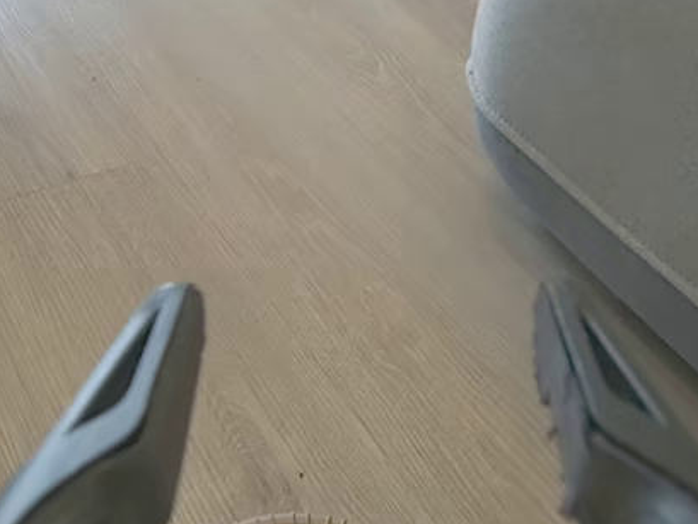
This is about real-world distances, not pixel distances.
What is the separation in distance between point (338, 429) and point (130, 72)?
432mm

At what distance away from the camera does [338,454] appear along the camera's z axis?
1.869ft

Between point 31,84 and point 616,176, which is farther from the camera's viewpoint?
point 31,84

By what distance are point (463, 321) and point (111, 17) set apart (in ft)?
1.656

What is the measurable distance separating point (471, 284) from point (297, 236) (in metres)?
0.149

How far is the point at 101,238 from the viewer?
0.675 m

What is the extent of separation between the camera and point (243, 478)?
0.551 m

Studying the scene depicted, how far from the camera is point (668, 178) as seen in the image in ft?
1.715

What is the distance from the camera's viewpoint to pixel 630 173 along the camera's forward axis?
547mm

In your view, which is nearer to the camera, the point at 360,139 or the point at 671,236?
the point at 671,236

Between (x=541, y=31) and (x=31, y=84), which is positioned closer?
(x=541, y=31)

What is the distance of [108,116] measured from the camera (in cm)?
77.1

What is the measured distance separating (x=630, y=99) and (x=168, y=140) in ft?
1.366

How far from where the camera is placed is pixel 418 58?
35.08 inches

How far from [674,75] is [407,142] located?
336 mm

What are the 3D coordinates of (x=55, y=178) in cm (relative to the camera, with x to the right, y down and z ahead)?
(-24.7, -7.2, 71.0)

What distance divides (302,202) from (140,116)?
0.181 meters

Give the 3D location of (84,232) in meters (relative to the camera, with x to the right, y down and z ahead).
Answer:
(-0.211, -0.025, 0.676)

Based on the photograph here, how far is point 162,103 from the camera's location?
79.4 centimetres

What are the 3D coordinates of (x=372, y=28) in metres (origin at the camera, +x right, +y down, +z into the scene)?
(0.025, -0.264, 0.922)

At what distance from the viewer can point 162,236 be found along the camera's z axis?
0.682 meters
